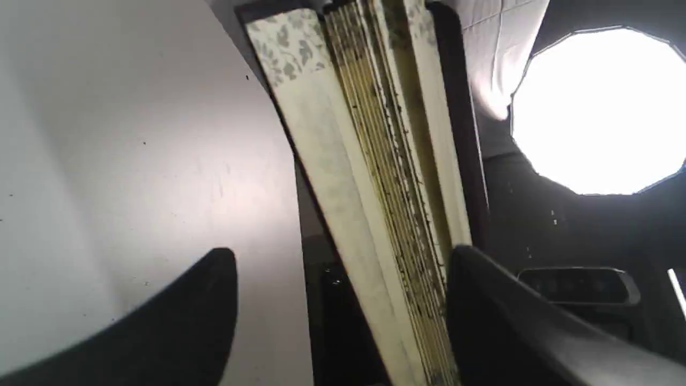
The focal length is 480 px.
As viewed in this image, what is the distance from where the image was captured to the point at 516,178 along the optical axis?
4702 millimetres

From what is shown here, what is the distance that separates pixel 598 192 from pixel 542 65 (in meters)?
0.775

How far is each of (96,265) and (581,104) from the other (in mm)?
2880

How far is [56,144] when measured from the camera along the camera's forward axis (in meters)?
0.241

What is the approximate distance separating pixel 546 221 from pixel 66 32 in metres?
4.948

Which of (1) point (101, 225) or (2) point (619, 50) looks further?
(2) point (619, 50)

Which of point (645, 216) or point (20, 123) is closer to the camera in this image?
point (20, 123)

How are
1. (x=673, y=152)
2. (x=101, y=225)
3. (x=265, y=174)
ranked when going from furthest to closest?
(x=673, y=152)
(x=265, y=174)
(x=101, y=225)

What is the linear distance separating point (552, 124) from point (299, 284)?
8.206 feet

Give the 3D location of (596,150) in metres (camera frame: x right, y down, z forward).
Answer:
(1.410, -0.079, 2.651)

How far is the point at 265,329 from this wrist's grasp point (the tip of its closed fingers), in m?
0.391

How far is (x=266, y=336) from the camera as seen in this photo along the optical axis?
1.577 ft

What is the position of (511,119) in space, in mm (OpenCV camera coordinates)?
(1056, -278, 2948)

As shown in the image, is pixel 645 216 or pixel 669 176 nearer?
pixel 669 176

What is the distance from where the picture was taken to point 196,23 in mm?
465

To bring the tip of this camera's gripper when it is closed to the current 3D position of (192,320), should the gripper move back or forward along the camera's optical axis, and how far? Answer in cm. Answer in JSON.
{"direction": "back", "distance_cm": 3.3}

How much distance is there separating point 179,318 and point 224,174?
382 millimetres

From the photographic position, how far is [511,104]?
286.3 centimetres

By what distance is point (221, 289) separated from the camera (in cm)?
10.5

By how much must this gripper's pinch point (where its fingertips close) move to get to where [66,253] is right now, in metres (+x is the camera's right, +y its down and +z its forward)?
(-0.132, 0.013, 0.111)

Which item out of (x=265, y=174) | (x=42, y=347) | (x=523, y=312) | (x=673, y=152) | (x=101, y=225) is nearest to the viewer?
(x=523, y=312)

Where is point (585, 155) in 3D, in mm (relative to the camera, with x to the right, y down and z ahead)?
(1364, -53, 2673)

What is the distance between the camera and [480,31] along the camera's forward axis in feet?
6.679

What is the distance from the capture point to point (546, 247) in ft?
15.366

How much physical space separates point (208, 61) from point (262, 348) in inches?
11.07

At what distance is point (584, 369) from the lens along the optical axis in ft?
0.212

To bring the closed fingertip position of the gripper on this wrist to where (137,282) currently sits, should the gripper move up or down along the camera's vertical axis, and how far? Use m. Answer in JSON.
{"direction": "down", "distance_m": 0.040}
